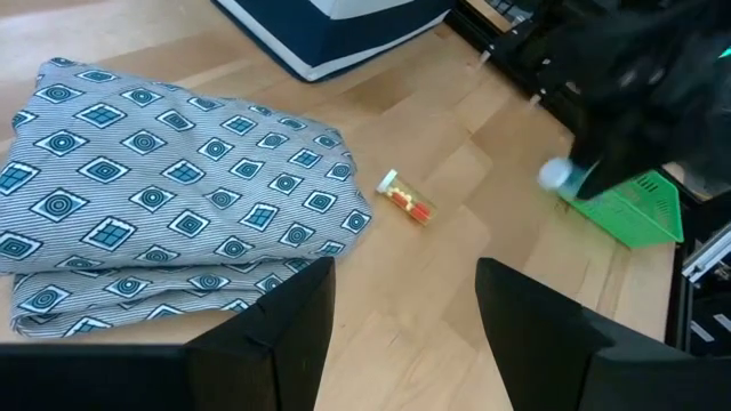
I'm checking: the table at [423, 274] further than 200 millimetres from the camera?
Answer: Yep.
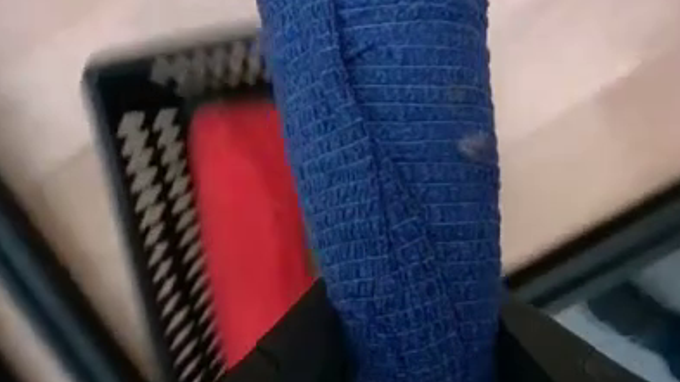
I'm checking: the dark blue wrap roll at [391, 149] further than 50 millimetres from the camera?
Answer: Yep.
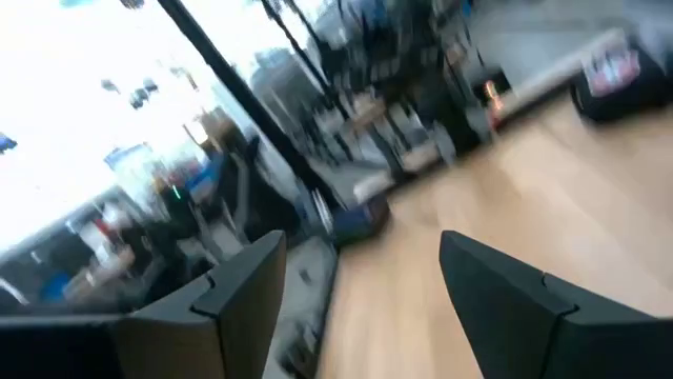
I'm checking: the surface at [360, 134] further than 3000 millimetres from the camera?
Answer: Nope.
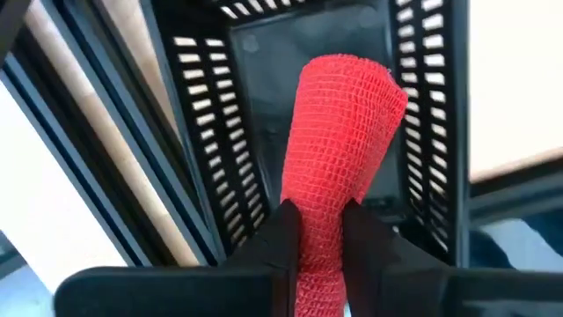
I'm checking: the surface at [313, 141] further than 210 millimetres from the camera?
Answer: Nope.
